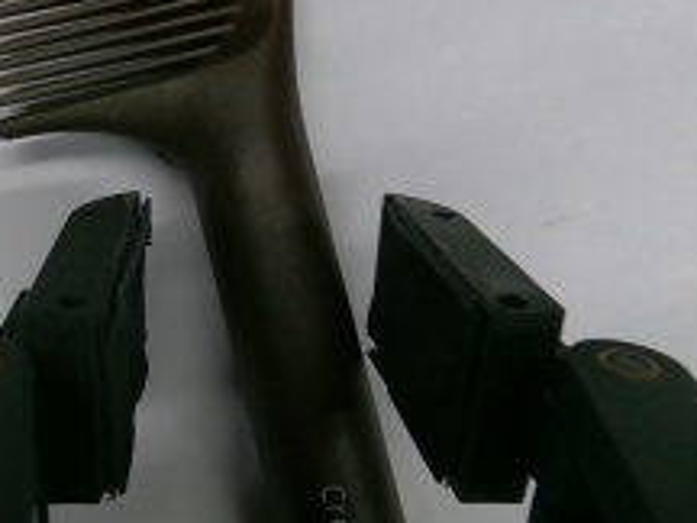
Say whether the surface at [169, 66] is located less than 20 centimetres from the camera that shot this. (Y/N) Y
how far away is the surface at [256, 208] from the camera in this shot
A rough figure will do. 10 centimetres
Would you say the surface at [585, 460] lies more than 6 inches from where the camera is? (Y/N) N
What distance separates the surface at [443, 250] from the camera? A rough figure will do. 9 centimetres
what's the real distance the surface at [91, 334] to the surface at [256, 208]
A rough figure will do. 4 centimetres
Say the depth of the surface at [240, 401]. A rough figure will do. 11 centimetres
